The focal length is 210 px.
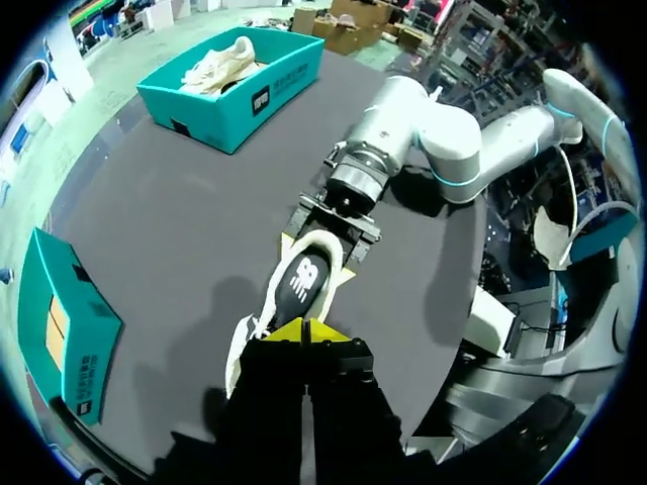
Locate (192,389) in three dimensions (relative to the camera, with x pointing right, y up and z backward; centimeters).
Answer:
(-21.0, -25.1, -25.3)

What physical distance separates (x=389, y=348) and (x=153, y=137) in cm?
69.1

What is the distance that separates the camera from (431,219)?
414 mm

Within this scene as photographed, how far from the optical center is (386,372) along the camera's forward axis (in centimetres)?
31.3

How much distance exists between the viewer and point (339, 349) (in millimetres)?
83

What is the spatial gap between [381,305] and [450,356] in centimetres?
21.2

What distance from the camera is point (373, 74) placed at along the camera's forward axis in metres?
0.562

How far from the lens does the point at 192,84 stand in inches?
13.10

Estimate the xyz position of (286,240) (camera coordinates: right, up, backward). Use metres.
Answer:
(-0.043, 0.001, -0.307)

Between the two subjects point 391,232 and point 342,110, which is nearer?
point 391,232

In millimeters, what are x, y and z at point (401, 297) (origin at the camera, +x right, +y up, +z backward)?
(154, -101, -356)

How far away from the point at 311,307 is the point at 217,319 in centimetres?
15.4

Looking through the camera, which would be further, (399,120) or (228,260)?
(228,260)

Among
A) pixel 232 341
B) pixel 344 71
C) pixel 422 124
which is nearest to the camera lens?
pixel 422 124

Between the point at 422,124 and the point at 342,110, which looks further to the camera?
the point at 342,110

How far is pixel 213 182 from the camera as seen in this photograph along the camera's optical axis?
360 mm

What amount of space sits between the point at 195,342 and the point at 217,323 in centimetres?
5.4

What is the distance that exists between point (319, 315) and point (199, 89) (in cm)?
52.5

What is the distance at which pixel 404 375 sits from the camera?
315 millimetres

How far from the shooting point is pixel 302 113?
1.449 feet

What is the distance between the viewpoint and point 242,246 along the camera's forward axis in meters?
0.338

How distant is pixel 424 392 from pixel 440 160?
425mm

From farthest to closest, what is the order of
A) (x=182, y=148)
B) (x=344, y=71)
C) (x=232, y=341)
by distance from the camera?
(x=344, y=71) → (x=182, y=148) → (x=232, y=341)
